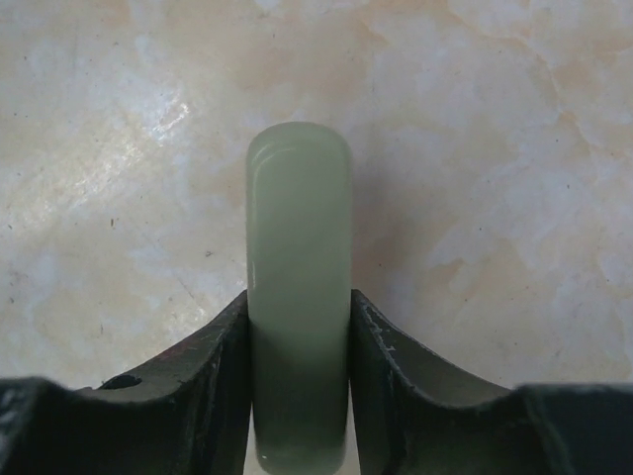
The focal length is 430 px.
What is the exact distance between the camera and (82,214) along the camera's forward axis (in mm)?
164

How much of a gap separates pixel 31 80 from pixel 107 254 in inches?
2.90

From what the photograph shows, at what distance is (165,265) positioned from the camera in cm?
16.3

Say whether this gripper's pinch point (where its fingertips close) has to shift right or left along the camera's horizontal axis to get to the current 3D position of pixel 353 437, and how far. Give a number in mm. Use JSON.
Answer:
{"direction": "right", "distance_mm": 19}

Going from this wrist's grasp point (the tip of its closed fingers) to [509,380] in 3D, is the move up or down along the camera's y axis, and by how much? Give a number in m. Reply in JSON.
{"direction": "down", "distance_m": 0.032}

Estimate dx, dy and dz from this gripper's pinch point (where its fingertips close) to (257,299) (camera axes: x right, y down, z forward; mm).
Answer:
(-10, -5, -37)

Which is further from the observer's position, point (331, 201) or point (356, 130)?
point (356, 130)

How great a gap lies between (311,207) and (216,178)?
0.07 m

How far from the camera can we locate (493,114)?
0.519 feet

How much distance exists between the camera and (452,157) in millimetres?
159

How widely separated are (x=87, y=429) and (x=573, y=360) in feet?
0.55

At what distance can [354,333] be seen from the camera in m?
0.12

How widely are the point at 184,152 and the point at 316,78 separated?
0.06 metres

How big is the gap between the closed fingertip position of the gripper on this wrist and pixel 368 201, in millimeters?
44

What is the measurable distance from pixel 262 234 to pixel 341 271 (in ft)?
0.07

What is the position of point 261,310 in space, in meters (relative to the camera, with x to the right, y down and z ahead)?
(-0.014, 0.019, 0.112)

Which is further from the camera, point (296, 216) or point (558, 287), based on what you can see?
point (558, 287)

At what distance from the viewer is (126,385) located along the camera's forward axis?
0.07m

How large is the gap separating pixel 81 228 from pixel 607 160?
0.655 ft

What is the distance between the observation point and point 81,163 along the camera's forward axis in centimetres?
16.3

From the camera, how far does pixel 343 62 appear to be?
160mm

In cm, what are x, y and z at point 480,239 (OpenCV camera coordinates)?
(6.1, 0.1, 15.9)

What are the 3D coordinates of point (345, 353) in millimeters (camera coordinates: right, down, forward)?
(8, 31, 115)

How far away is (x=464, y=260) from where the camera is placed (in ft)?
0.52
